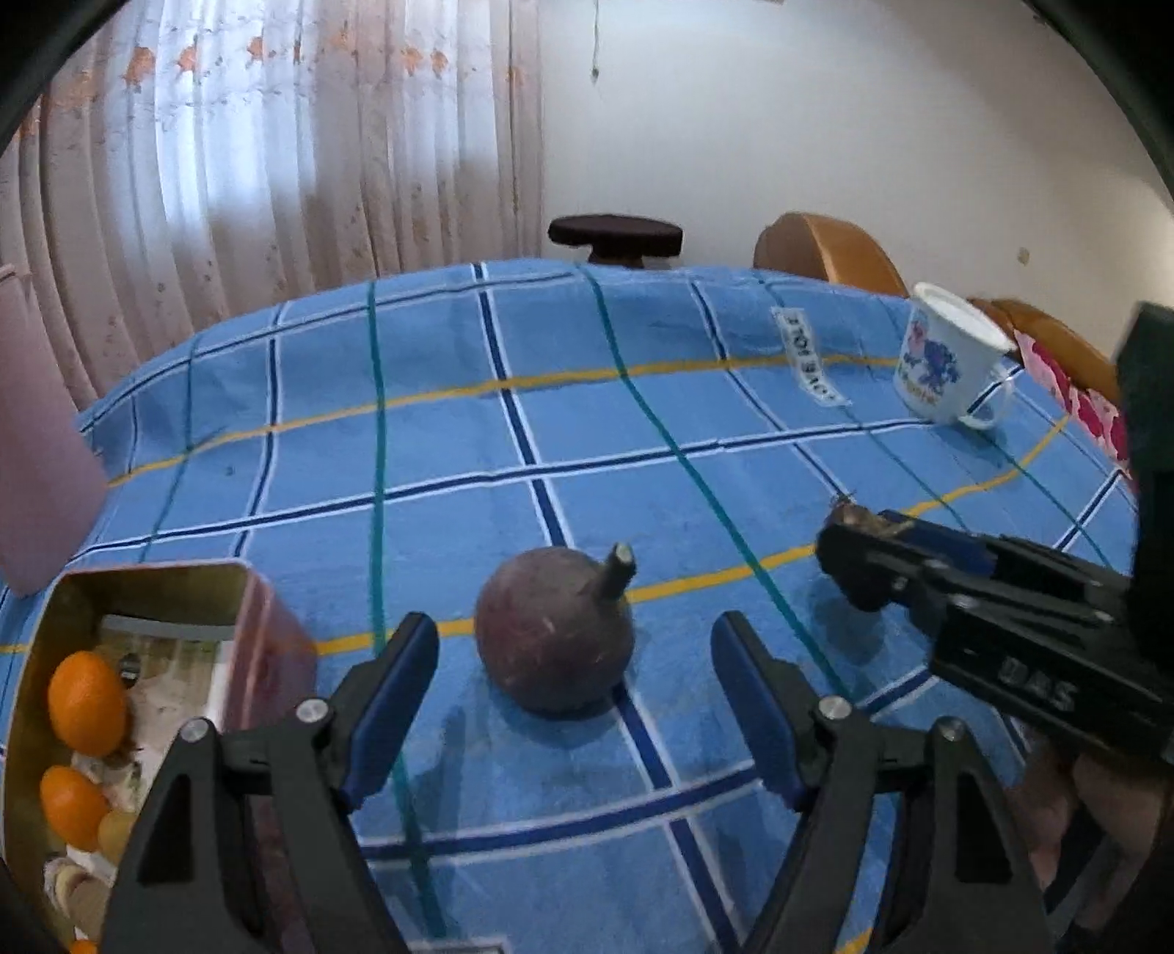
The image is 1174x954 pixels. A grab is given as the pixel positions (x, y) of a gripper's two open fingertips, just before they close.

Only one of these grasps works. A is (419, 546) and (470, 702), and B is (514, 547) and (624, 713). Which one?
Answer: B

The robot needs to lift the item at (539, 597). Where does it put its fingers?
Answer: [[544, 536], [566, 751]]

